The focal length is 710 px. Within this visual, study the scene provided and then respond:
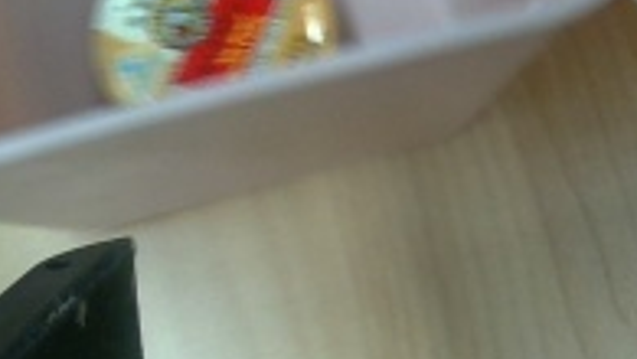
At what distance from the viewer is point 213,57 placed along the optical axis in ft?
0.697

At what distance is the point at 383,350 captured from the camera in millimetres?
225

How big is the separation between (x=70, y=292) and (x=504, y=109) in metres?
0.181

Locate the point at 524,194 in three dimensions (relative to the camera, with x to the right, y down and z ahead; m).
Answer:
(0.067, 0.005, 0.229)

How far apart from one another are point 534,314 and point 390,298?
47 mm

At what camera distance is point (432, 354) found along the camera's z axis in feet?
0.736

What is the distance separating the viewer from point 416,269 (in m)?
0.228

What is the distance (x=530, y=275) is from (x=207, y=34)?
4.94 inches

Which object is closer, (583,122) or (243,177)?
(243,177)

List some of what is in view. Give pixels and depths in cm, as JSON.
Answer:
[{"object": "round gold-and-red tin", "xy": [210, 14], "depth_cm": 21.4}]

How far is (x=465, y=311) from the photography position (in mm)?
225

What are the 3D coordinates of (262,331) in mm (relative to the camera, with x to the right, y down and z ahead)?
(-18, 49, 227)

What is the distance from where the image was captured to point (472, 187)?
0.755 ft

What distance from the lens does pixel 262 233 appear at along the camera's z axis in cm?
23.1

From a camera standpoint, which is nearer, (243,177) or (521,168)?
(243,177)

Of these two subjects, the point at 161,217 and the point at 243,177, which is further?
the point at 161,217

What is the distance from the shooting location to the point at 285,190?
23.2cm

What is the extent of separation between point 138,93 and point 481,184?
0.110 metres
